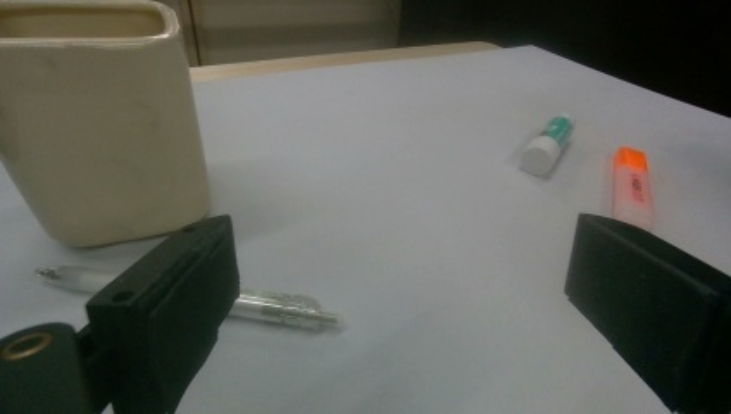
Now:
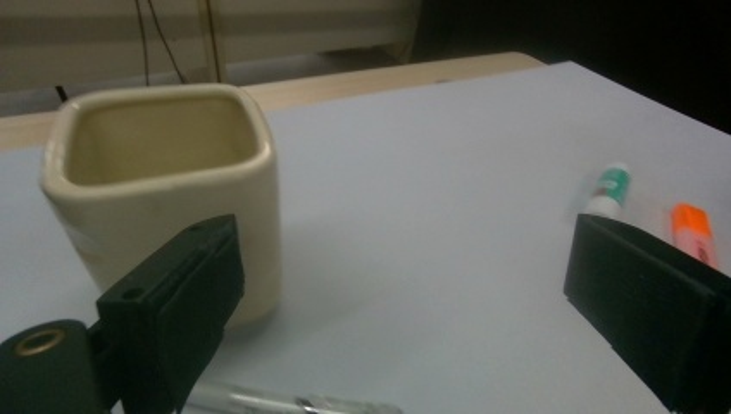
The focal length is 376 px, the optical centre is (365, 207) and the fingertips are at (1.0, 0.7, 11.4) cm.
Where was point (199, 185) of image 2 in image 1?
[96, 48]
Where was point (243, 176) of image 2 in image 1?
[144, 45]
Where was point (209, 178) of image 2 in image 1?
[107, 43]
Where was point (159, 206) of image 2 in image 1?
[55, 67]
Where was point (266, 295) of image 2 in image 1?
[190, 203]
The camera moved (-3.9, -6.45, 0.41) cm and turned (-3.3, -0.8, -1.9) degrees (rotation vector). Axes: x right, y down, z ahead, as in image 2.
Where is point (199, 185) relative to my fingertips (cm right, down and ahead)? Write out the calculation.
Match in image 1: (96, 48)
Lens distortion: small
Without the rotation = (96, 48) rotated by (3.3, 0.8, 1.9) degrees = (103, 15)
Disparity in y = 15 - 185 = -170 px
Pixels from centre = 15 - 207 = -192 px
Depth = (focal length * move down - pixels from centre * move ahead) / disparity = (376 * (-6.45) - (-192) * 0.41) / (-170) = (-2425.2 - (-78.72)) / (-170) = -2346.48 / (-170) = 13.8 cm
Right of the camera = (x - centre x) * depth / focal length = (199 - 365) * 13.8 / 376 = -6.1 cm
Down from the camera = (y - centre y) * depth / focal length = (185 - 207) * 13.8 / 376 = -0.8 cm
Offset = (right, down, depth) - fingertips = (-6.1, -0.8, 13.8) - (1.0, 0.7, 11.4) = (-7.1, -1.5, 2.4) cm
Between the fingers? no
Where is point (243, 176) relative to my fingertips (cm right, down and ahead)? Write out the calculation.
Match in image 1: (144, 45)
Lens distortion: small
Without the rotation = (144, 45) rotated by (3.3, 0.8, 1.9) degrees = (151, 13)
Disparity in y = 13 - 176 = -163 px
Pixels from centre = 13 - 207 = -194 px
Depth = (focal length * move down - pixels from centre * move ahead) / disparity = (376 * (-6.45) - (-194) * 0.41) / (-163) = (-2425.2 - (-79.54)) / (-163) = -2345.66 / (-163) = 14.4 cm
Right of the camera = (x - centre x) * depth / focal length = (243 - 365) * 14.4 / 376 = -4.7 cm
Down from the camera = (y - centre y) * depth / focal length = (176 - 207) * 14.4 / 376 = -1.2 cm
Offset = (right, down, depth) - fingertips = (-4.7, -1.2, 14.4) - (1.0, 0.7, 11.4) = (-5.7, -1.9, 3.0) cm
Between the fingers? no
